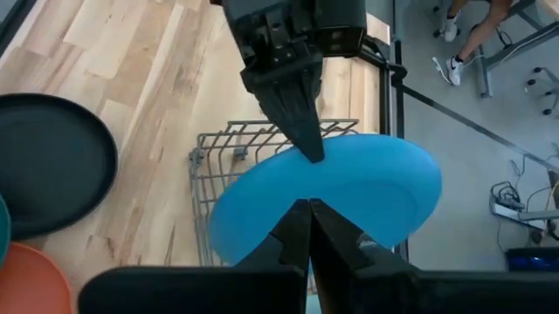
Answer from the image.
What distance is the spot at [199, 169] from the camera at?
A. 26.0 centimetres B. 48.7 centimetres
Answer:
B. 48.7 centimetres
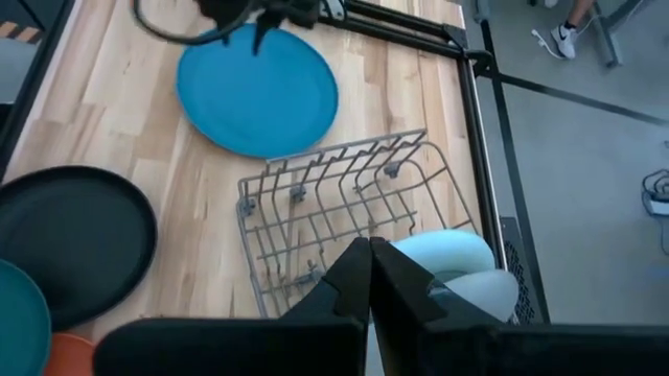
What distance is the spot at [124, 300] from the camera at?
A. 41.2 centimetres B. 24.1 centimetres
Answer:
A. 41.2 centimetres
